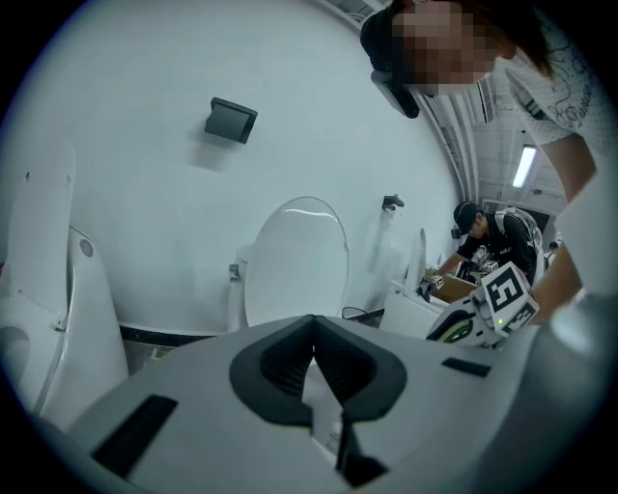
distance the surface at (x=377, y=332) to the surface at (x=270, y=313): 36.1 centimeters
distance camera to the surface at (x=291, y=123): 55.0 centimeters
spatial distance the surface at (x=242, y=324) to the surface at (x=379, y=289): 128.5 centimeters
the surface at (x=405, y=165) to the surface at (x=248, y=122) straight line: 126.1 centimeters
